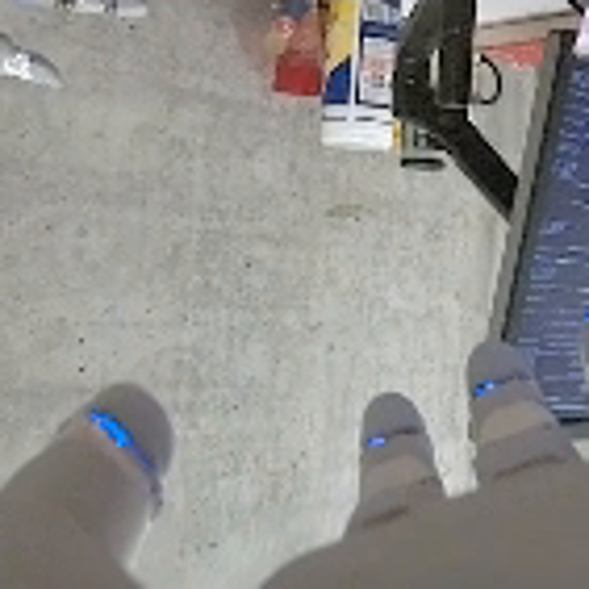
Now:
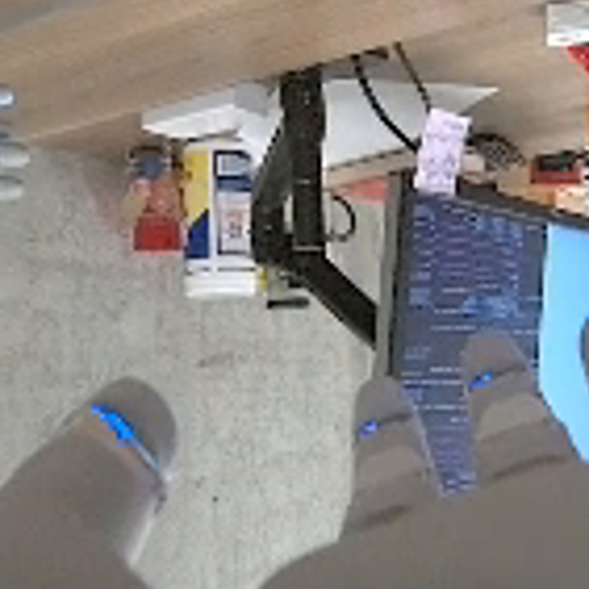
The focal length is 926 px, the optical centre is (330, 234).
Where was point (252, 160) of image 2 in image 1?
[401, 8]
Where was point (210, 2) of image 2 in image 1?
out of view
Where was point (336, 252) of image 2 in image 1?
[479, 116]
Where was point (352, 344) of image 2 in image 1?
[485, 213]
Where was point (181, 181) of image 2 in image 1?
[326, 23]
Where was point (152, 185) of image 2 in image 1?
[296, 25]
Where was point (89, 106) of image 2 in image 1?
out of view
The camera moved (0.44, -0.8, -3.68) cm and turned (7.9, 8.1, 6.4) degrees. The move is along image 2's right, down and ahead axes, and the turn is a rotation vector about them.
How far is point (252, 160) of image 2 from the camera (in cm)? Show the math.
In image 1: (401, 8)
Lens distortion: small, but non-square pixels can throw off triangulation
Estimated depth ~ 139.6 cm
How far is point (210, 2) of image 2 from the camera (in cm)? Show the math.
In image 1: out of view, so can't triangulate
Estimated depth ~ 74.8 cm
